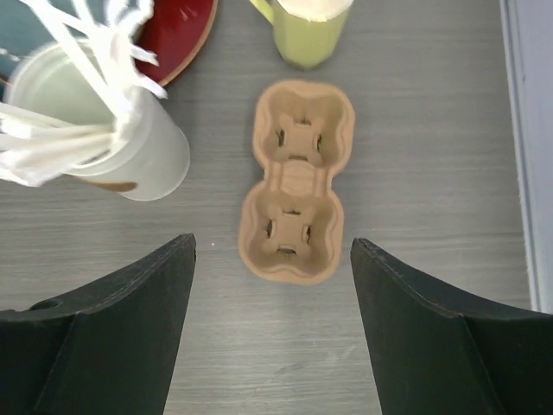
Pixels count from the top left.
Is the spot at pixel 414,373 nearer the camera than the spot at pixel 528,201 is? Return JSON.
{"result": true}
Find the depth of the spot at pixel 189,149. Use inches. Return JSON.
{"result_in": 16.1}
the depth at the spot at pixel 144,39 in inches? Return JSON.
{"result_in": 16.7}
